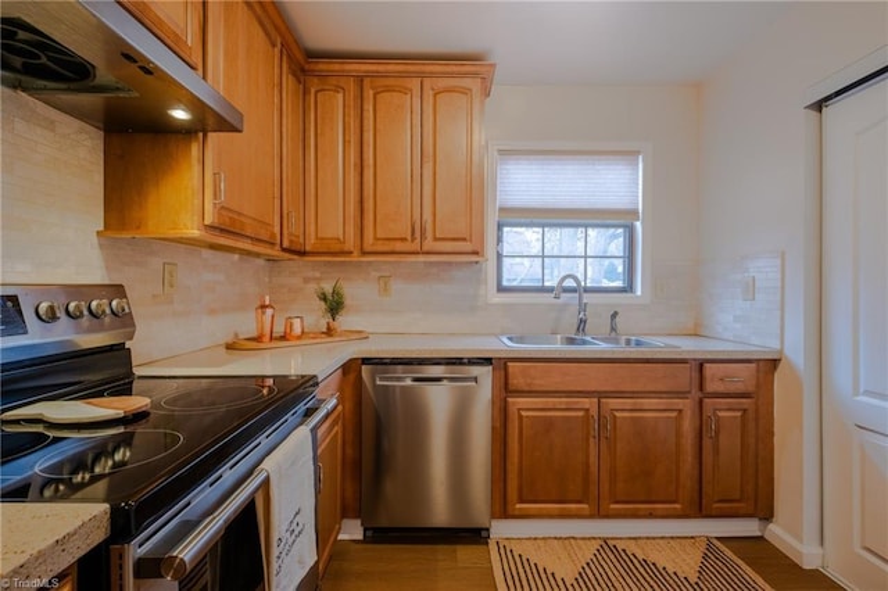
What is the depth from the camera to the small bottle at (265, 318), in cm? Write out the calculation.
Edges: (265, 295), (265, 342)
Actual size across the view: about 22.3 cm
Size in the image = 342 - 295 = 47 px
Focal length: about 450 px
Distance from the camera = focal length * actual size / size in the image = 450 * 22.3 / 47 = 213.5 cm
